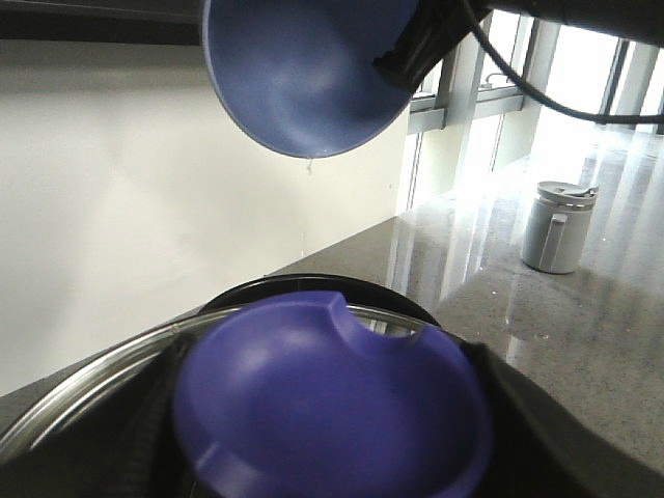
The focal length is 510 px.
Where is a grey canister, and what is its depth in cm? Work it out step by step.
Location: (561, 213)
Edges: (545, 270), (569, 183)
Size in the image = √((569 − 545)² + (270 − 183)²) = 90 px
True size ≈ 14.2 cm
Depth = focal length × true size / size in the image = 510 × 14.2 / 90 = 80.5 cm
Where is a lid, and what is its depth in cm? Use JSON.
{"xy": [561, 192], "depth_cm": 77.8}
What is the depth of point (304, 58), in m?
0.344
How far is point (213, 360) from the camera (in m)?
0.091
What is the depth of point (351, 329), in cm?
10.1
